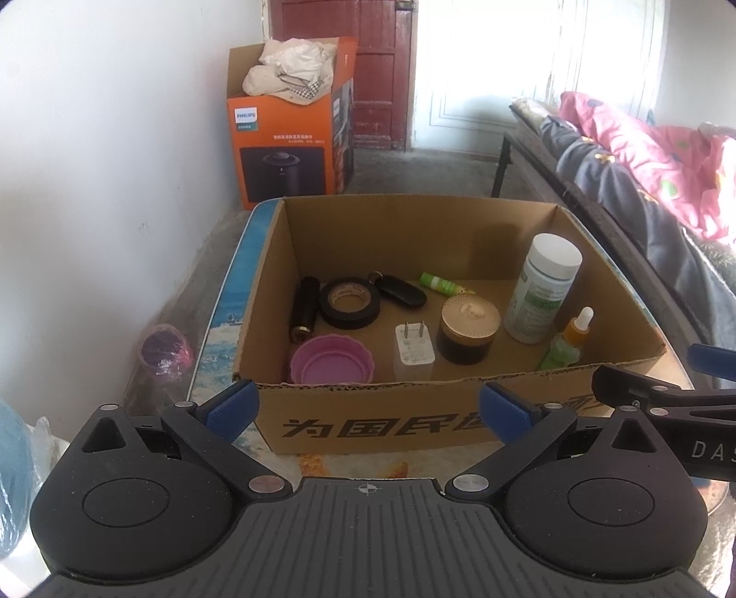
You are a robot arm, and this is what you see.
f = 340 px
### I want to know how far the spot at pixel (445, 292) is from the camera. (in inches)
about 15.1 inches

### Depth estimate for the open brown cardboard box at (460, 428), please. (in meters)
about 0.229 meters

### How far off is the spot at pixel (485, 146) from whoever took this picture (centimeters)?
about 184.7 centimeters

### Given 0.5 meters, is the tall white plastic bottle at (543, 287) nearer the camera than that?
yes

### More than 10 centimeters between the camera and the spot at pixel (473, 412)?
yes

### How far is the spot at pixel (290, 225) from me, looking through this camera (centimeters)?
about 33.8 centimeters

